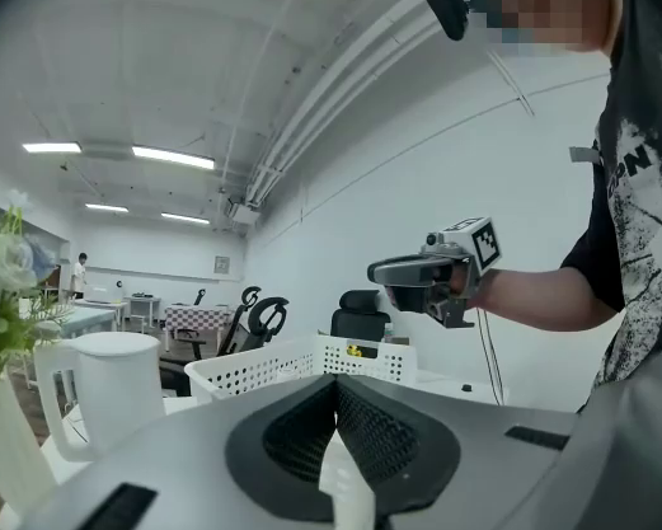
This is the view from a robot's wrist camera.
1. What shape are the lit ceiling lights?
Long, thin rectangles
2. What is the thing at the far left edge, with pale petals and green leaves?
It is a bunch of flowers.
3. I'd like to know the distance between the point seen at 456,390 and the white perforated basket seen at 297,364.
1.9 feet.
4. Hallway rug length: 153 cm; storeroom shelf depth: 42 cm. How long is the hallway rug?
The hallway rug is 153 cm long.
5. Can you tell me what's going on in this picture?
A person in a black and white top holds a grey handheld device with a black-and-white marker on it, in a bright white room with tables and office chairs.
